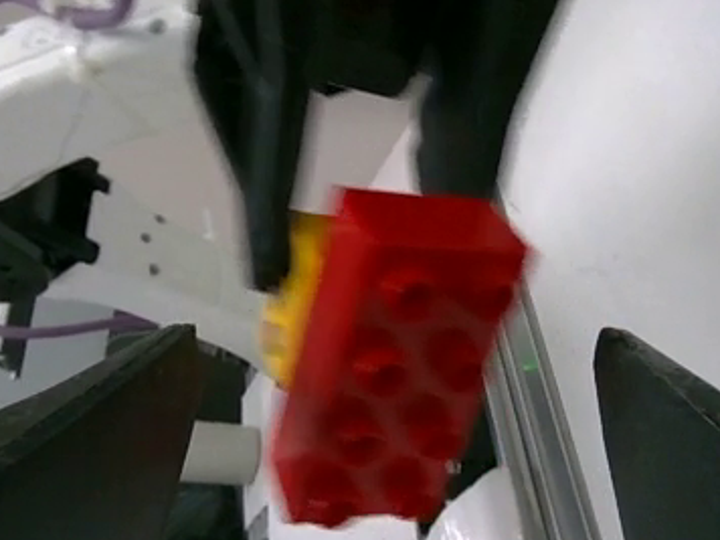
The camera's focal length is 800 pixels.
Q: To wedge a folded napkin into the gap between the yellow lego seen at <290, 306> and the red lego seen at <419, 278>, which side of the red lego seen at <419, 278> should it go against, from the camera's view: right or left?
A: left
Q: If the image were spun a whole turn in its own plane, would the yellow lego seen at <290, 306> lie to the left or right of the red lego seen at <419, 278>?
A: left
